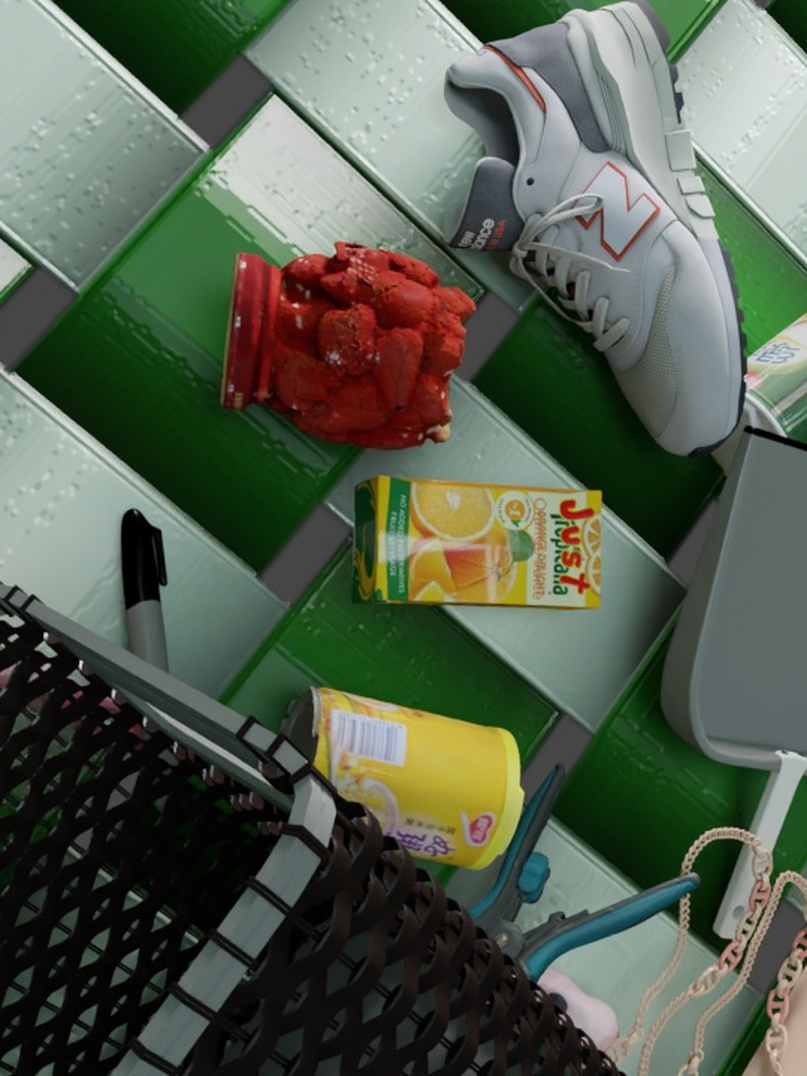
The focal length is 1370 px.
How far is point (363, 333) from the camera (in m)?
0.58
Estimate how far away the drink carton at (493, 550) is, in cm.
67.2
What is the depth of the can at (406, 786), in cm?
63.3
